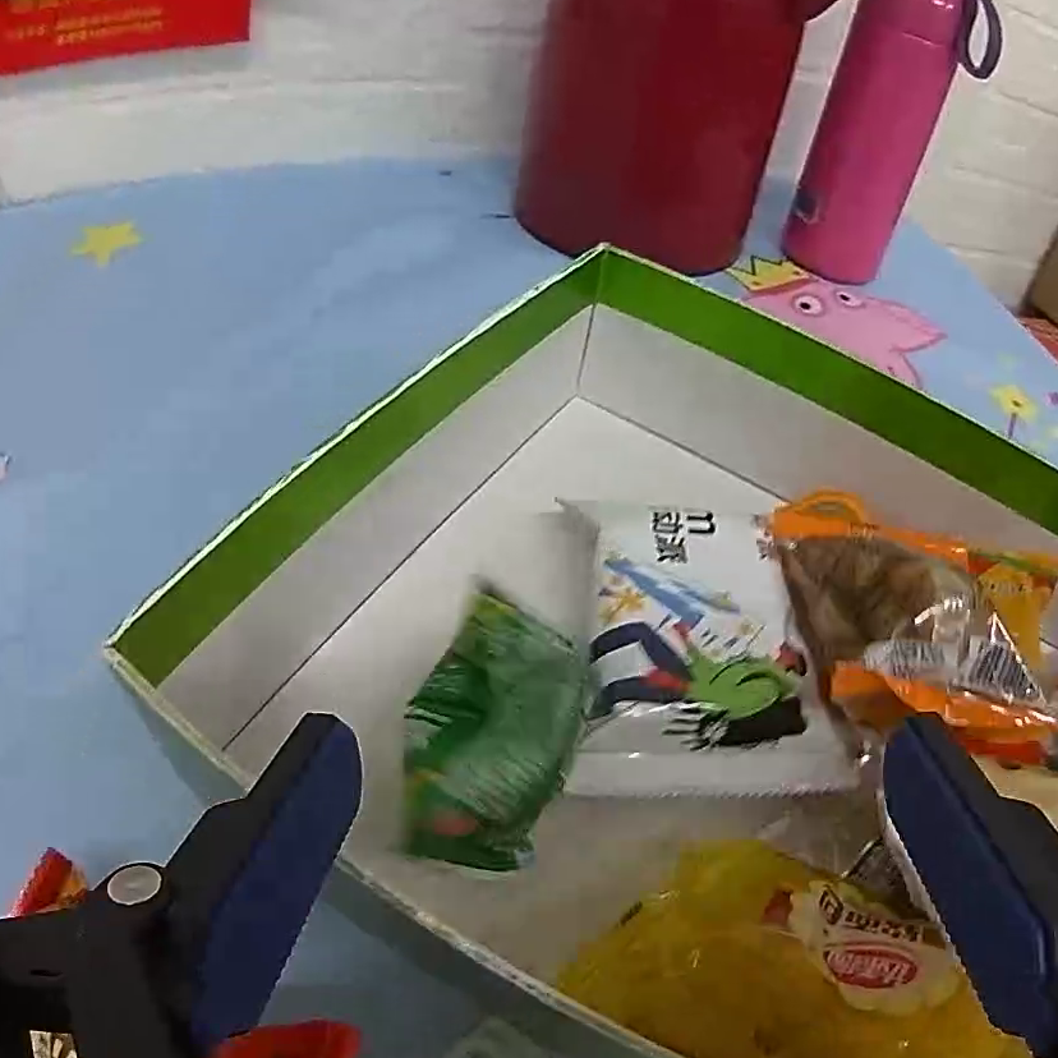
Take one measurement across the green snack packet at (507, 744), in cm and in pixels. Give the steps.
Real size ≈ 4.1 cm
Edges: (410, 702), (566, 770)
Size in the image = sqrt((566 - 410)^2 + (770 - 702)^2) = 170 px
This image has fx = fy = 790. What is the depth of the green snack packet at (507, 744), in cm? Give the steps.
Depth = focal length * real size / size in the image = 790 * 4.1 / 170 = 19.1 cm
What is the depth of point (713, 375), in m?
0.278
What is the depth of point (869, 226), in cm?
41.8
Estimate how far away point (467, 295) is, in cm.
35.8
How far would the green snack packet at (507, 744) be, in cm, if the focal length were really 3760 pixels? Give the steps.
Depth = focal length * real size / size in the image = 3760 * 4.1 / 170 = 90.7 cm
